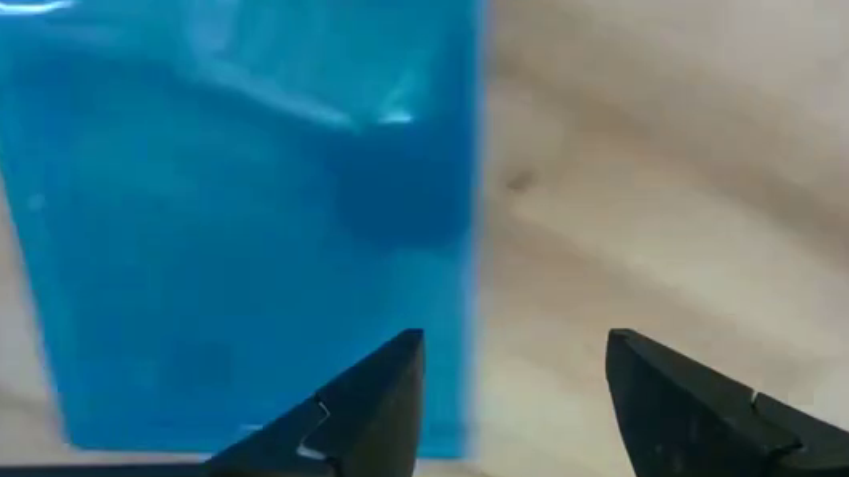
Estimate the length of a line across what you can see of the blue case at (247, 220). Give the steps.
True size ≈ 14.5 cm
Opposite edges: (13, 220), (473, 220)
Size in pixels = 473 - 13 = 460 px
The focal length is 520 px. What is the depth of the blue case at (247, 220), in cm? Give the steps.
Depth = focal length * true size / size in pixels = 520 * 14.5 / 460 = 16.4 cm
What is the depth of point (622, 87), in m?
0.165
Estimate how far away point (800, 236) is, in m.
0.181
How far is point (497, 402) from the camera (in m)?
0.204
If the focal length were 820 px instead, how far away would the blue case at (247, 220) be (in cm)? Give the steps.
Depth = focal length * true size / size in pixels = 820 * 14.5 / 460 = 25.8 cm
